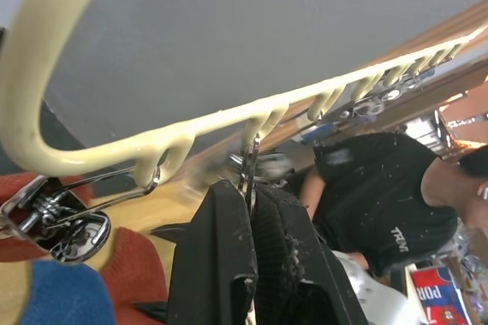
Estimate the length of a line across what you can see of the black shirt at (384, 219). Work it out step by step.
True size ~ 38.7 cm
Edges: (357, 137), (400, 265)
Apparent size = sqrt((400 - 357)**2 + (265 - 137)**2) = 135 px
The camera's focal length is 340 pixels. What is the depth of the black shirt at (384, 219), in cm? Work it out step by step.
Distance = focal length * true size / apparent size = 340 * 38.7 / 135 = 97.5 cm
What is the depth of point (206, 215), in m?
0.075
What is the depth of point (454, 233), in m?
0.931
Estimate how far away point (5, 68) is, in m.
0.075
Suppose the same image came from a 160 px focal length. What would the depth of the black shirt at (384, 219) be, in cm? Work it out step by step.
Distance = focal length * true size / apparent size = 160 * 38.7 / 135 = 45.9 cm
